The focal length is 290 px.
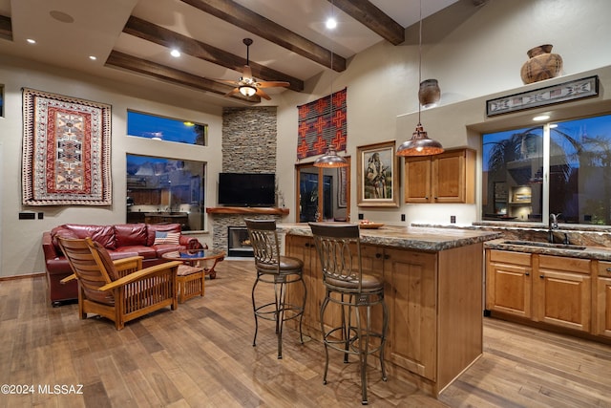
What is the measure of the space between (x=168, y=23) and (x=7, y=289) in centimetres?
483

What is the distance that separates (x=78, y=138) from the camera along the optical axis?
18.4ft

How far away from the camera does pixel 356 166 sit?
553cm

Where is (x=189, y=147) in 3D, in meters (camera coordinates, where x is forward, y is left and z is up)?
(7.02, 2.79, 1.35)

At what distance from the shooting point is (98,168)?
5.82 m

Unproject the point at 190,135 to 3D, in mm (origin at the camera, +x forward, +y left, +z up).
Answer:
(7195, 2833, 1693)

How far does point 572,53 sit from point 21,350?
6.34 m

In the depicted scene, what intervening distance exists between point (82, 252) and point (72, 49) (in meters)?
3.76

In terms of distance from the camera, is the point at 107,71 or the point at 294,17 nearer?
the point at 294,17

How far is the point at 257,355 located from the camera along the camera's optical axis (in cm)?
255

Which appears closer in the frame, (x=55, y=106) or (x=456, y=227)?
(x=456, y=227)

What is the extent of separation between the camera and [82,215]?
18.6ft

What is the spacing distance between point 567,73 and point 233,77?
5740mm

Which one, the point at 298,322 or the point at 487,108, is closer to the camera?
the point at 298,322

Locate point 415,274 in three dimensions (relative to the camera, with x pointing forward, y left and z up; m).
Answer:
(2.08, -0.79, -0.50)

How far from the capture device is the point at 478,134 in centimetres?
411

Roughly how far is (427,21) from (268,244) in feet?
14.4

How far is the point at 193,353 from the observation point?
102 inches

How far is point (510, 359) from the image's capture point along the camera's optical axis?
2514 mm

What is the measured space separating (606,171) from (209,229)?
7.04 meters

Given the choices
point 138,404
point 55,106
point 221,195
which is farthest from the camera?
point 221,195

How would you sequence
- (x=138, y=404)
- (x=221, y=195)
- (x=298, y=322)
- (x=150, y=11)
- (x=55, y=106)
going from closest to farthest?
(x=138, y=404), (x=298, y=322), (x=150, y=11), (x=55, y=106), (x=221, y=195)

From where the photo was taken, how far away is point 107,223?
236 inches
